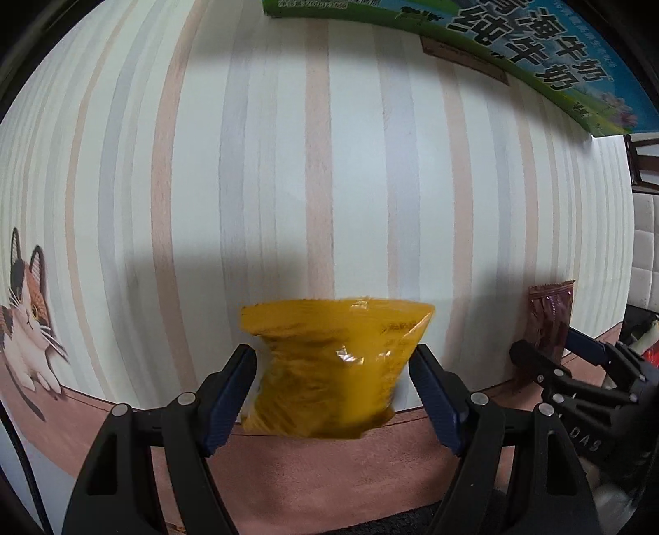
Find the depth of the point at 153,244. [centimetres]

around 9.9 centimeters

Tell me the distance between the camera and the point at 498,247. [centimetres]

around 12.0 centimeters

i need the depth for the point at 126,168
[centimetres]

around 8.8 centimeters

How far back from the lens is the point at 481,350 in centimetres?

around 13.6 centimeters

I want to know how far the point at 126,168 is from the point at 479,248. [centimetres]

around 19.0 centimeters

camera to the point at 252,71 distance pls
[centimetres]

around 8.7 centimeters

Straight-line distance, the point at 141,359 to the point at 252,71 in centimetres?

around 16.3 centimeters

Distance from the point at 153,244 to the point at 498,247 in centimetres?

around 18.0 centimeters

